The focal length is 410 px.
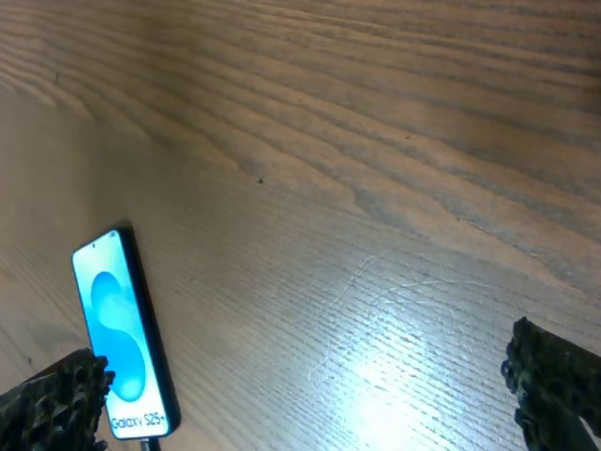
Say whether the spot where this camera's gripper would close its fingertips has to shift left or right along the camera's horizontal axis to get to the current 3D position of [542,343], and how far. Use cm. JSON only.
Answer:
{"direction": "right", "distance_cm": 5.2}

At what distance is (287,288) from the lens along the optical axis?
0.239m

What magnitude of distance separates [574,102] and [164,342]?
281 millimetres

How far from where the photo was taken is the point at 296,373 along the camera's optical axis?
0.238m

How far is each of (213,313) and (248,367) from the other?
42 mm

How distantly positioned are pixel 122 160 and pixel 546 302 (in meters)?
0.292

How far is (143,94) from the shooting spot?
0.975 feet

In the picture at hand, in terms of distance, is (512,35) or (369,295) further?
(369,295)

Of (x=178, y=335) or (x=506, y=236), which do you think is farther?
(x=178, y=335)

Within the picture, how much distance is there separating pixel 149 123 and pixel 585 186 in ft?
0.876

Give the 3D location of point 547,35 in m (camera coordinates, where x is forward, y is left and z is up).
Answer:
(0.171, -0.103, 0.079)

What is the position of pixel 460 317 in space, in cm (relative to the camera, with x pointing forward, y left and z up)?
(19.2, -7.5, -4.3)

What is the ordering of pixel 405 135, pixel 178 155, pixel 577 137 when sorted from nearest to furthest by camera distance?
1. pixel 577 137
2. pixel 405 135
3. pixel 178 155

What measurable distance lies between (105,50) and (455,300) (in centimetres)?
31.4

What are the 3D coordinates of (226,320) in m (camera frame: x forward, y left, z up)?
(0.264, 0.049, -0.062)

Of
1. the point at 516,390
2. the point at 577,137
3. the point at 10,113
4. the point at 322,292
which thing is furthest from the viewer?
the point at 10,113

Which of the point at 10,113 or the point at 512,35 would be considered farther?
the point at 10,113

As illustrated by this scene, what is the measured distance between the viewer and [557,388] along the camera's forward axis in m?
0.076

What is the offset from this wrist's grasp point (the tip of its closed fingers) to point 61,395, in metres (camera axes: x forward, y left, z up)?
(-0.018, 0.043, 0.002)

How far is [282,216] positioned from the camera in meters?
0.239

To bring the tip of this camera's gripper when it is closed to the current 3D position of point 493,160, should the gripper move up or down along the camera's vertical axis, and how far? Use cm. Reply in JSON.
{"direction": "up", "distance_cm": 6.3}

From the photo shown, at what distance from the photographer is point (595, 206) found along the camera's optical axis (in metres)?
0.165

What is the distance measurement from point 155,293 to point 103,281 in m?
0.052

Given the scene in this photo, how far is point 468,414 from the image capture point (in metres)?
0.191

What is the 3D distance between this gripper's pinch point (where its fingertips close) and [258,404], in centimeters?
17.7

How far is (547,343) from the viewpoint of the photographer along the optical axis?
0.083 meters

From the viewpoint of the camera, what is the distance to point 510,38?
0.583 ft
